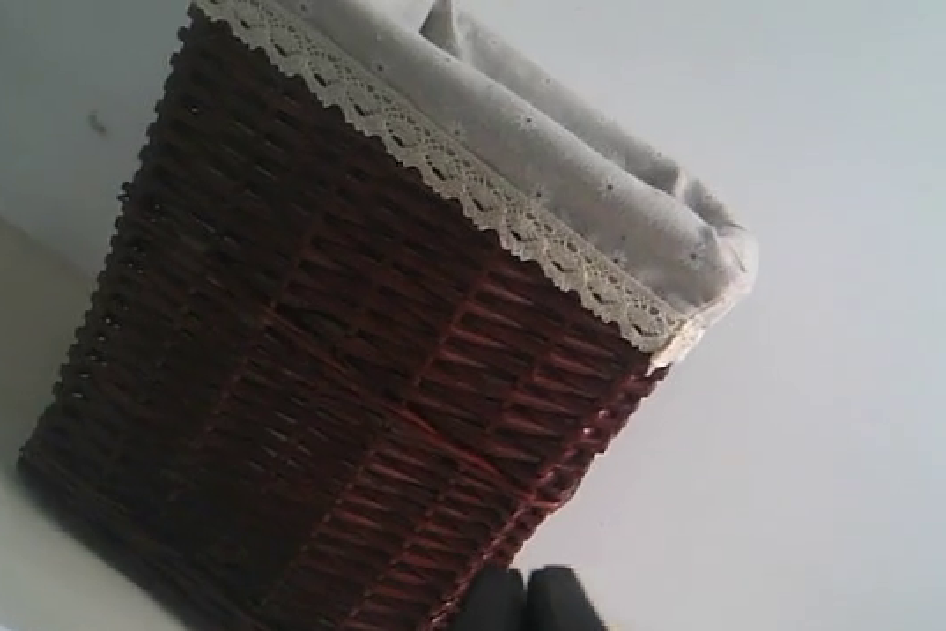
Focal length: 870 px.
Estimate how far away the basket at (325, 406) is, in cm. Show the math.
True span ≈ 28.0 cm
Opposite edges: (118, 223), (524, 542)
Span in the image = √((524 − 118)² + (542 − 223)²) = 516 px
Distance from the camera = focal length × true span / span in the image = 870 × 28.0 / 516 = 47.2 cm
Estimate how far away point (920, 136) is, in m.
0.606
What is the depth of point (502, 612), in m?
0.101
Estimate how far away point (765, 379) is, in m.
0.688
